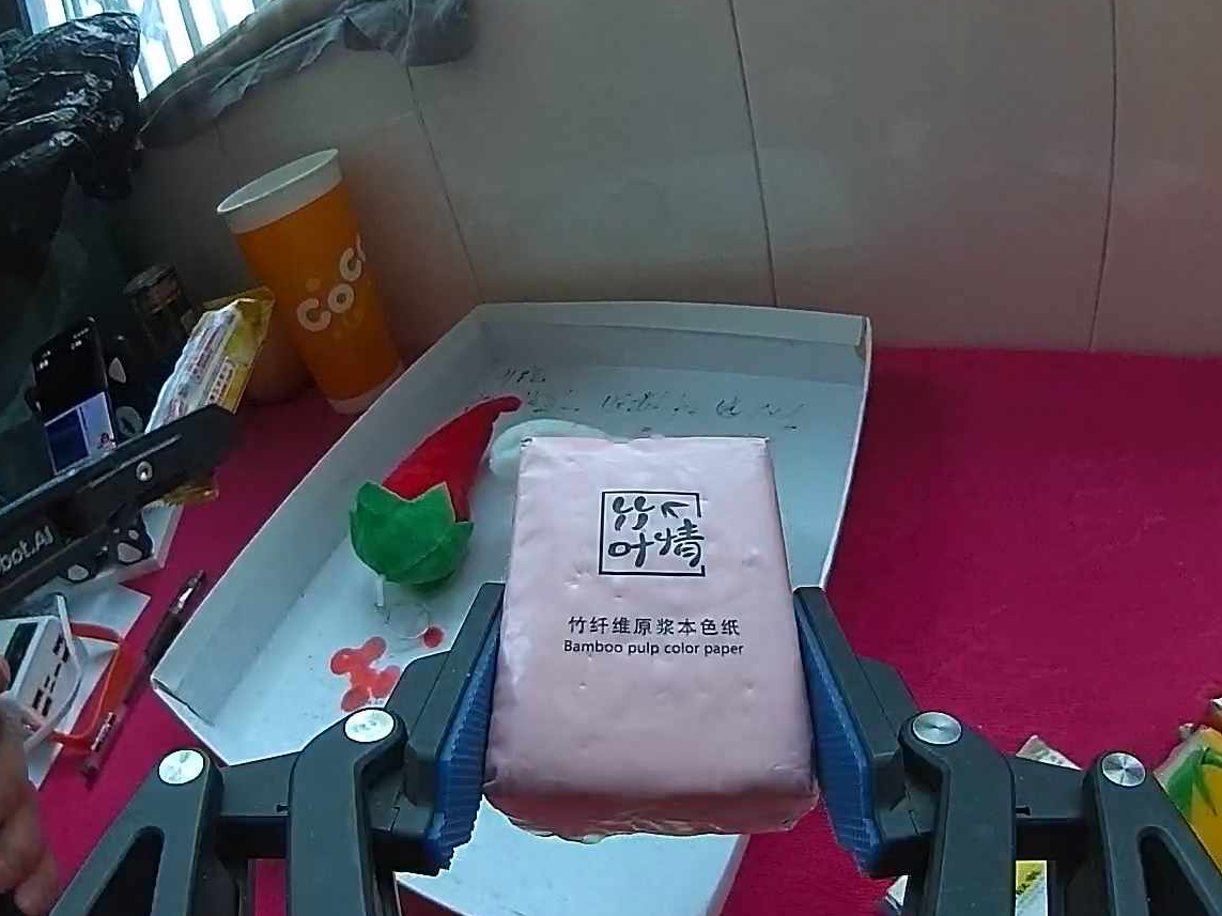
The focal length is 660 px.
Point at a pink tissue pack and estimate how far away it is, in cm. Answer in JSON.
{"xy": [653, 707], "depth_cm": 9.0}
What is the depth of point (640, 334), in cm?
37.9
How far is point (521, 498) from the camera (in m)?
0.12
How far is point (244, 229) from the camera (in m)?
0.32
